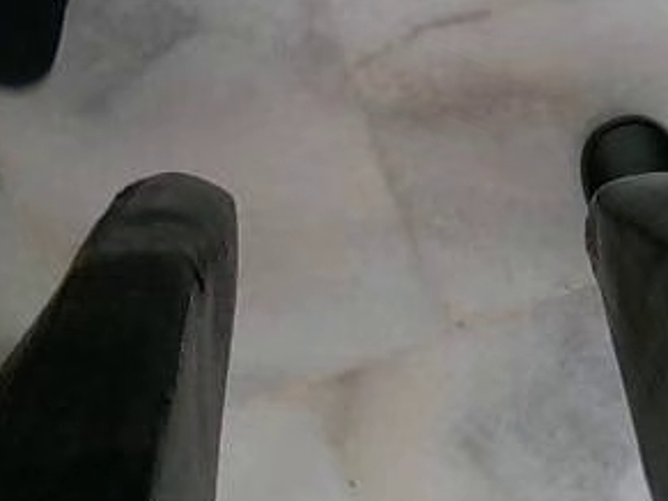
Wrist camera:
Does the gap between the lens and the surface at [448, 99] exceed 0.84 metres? nope
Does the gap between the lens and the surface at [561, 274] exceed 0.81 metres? nope
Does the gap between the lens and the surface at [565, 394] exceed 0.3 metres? yep
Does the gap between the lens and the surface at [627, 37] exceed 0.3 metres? yep
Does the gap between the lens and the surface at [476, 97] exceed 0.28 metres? yep
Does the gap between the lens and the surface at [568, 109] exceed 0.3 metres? yep
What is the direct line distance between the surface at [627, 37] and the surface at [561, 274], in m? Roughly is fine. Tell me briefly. Best guess: 0.17 metres.
